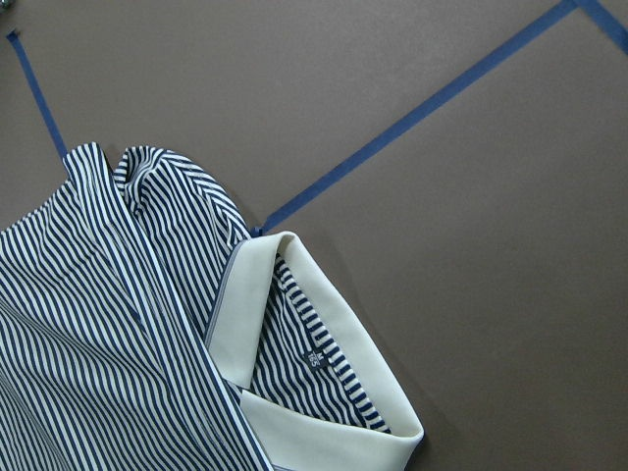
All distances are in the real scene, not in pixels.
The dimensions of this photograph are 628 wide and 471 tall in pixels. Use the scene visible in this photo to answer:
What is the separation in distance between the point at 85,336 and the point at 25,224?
131mm

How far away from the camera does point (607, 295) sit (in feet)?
0.854

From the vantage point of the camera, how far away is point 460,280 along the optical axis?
289 mm

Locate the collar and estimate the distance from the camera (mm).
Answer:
(336,329), 305 mm

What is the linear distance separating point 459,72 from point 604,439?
0.788 ft

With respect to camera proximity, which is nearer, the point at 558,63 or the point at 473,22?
the point at 558,63

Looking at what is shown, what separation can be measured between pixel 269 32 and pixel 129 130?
151mm

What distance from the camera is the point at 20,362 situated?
15.53 inches

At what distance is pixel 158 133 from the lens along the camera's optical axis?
39.1cm

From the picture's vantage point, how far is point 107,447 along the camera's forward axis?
14.17 inches

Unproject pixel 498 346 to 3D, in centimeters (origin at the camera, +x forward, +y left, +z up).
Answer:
(27.5, -11.1, -6.8)

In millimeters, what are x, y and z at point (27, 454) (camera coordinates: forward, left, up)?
(386, 246, -189)

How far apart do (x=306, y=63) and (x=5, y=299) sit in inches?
13.26

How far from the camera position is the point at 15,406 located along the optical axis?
400mm

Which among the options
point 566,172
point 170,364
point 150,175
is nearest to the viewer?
point 566,172

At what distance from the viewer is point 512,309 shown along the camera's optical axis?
0.276 m

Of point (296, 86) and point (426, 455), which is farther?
point (296, 86)

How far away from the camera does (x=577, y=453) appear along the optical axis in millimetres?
253

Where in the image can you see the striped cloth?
(98, 324)
